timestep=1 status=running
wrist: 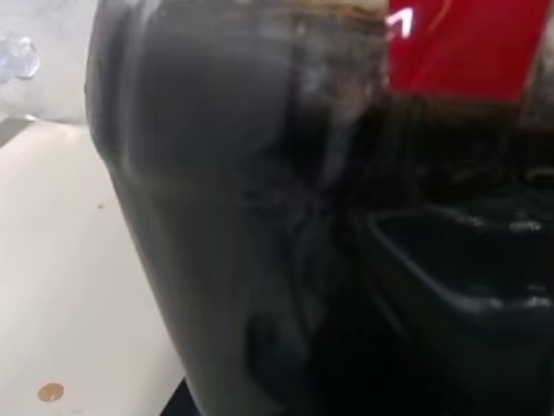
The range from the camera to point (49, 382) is 168 millimeters.
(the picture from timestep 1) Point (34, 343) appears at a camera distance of 180 millimeters.
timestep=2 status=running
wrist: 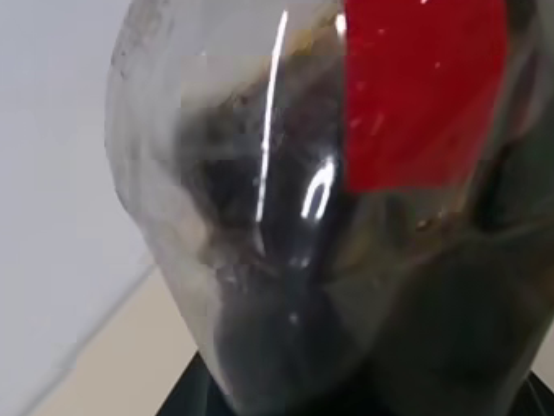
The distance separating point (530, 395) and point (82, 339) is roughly 508 millimeters.
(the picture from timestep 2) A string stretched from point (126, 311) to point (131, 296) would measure 18 millimeters.
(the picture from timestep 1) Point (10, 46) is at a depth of 254 millimeters.
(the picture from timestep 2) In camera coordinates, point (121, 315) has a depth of 539 millimeters.
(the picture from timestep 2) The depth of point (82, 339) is 533 millimeters.
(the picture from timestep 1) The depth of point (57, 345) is 179 millimeters.
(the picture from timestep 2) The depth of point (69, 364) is 525 millimeters.
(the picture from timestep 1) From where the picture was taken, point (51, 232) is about 223 millimeters away.
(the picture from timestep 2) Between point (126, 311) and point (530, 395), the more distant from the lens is point (126, 311).
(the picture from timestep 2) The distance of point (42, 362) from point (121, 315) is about 73 millimeters.
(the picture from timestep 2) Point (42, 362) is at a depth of 514 millimeters.
